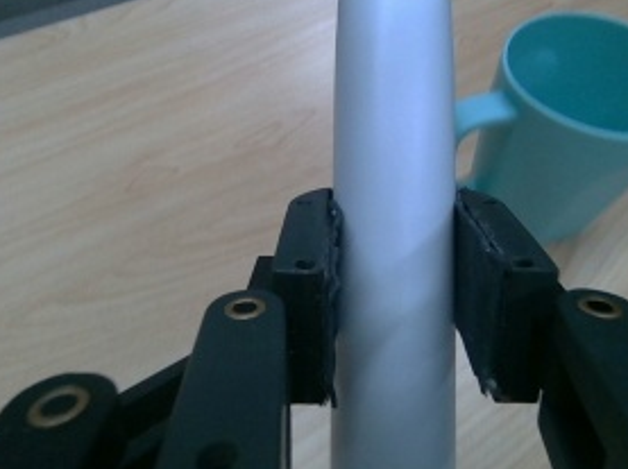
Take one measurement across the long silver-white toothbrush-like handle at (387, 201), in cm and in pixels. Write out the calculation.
Physical size ≈ 2.3 cm
Endpoints: (336, 201), (452, 201)
Size in pixels = 452 - 336 = 116 px
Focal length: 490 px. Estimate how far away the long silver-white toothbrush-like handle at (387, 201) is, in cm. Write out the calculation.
Distance = focal length * physical size / size in pixels = 490 * 2.3 / 116 = 9.7 cm
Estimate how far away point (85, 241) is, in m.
0.270
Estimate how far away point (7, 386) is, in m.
0.225
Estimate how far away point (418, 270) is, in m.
0.092
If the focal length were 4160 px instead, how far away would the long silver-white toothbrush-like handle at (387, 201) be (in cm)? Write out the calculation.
Distance = focal length * physical size / size in pixels = 4160 * 2.3 / 116 = 82.5 cm
